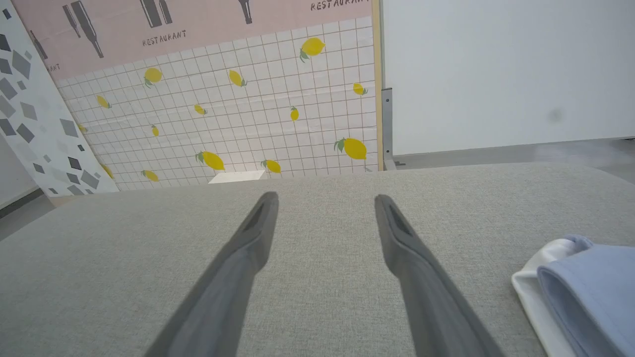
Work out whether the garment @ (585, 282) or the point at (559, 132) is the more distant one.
The point at (559, 132).
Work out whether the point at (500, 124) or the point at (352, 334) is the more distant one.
The point at (500, 124).
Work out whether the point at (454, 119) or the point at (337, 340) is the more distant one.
The point at (454, 119).
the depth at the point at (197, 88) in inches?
About 34.9 inches.
